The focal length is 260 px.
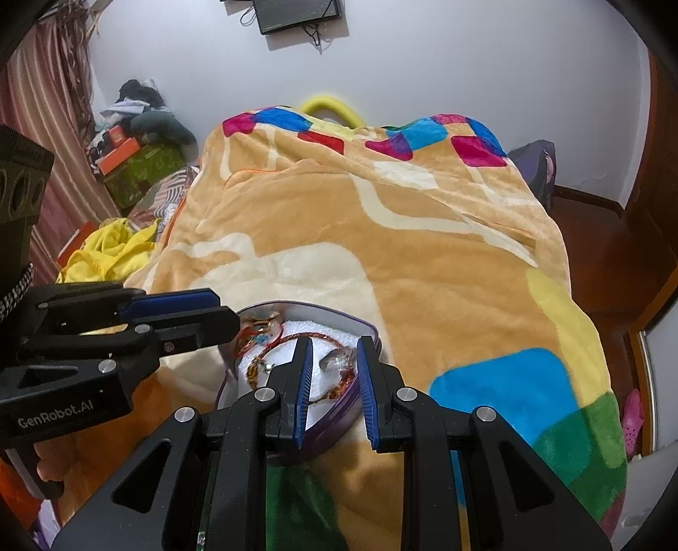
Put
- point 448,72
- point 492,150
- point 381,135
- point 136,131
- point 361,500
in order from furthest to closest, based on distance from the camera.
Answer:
point 136,131
point 448,72
point 381,135
point 492,150
point 361,500

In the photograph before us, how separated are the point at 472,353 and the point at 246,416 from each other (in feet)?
0.456

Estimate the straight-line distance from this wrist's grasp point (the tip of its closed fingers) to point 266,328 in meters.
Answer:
0.060

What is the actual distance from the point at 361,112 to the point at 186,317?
1.375 metres

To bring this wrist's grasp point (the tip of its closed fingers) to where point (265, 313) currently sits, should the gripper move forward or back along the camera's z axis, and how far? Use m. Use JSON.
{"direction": "forward", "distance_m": 0.044}

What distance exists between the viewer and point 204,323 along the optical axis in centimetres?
10.8

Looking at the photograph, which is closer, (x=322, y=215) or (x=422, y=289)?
(x=422, y=289)

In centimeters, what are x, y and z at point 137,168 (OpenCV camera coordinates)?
(-113.4, -66.3, 113.2)

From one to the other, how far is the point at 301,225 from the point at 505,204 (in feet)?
1.185

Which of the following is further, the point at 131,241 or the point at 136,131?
the point at 136,131

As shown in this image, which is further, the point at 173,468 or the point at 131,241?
the point at 131,241

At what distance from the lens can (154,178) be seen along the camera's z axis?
125.8 centimetres

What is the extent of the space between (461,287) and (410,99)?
1264 mm

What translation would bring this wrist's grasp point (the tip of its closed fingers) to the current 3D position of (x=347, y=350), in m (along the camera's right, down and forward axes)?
(0.009, 0.003, 0.016)

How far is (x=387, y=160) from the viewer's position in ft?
1.681

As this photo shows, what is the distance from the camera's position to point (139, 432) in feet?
0.420

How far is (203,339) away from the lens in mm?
105

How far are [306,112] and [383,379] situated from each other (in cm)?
141.0

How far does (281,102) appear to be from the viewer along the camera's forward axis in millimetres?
1158

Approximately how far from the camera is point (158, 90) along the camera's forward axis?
1.094m

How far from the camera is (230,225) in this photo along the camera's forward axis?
271mm

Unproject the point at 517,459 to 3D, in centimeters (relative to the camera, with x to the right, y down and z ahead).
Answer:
(5.0, 4.8, 4.4)

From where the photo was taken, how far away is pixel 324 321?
0.161m

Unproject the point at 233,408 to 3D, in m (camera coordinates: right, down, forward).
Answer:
(-0.030, 0.039, 0.070)

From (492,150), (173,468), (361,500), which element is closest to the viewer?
(173,468)

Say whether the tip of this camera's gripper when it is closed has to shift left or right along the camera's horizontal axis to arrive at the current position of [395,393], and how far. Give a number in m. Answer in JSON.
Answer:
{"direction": "right", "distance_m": 0.020}

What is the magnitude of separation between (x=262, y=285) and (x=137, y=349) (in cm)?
15.1
